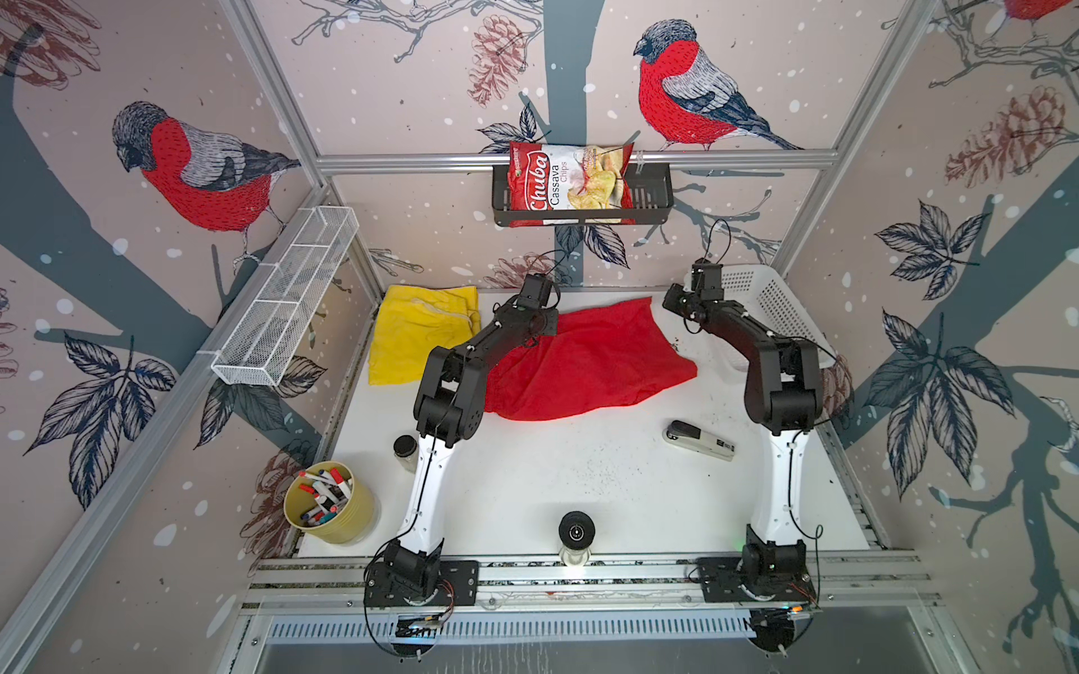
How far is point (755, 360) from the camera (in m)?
0.632
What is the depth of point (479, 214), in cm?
111.1
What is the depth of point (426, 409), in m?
0.623
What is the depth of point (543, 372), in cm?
100.0
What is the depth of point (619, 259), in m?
1.234
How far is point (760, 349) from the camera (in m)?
0.627
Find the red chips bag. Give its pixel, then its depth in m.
(540, 176), 0.903 m
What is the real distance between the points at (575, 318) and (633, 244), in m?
0.297
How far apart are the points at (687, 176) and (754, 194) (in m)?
0.194
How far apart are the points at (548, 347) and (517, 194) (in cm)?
37.3
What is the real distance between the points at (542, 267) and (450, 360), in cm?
66.7
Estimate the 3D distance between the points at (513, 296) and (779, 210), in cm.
76.7
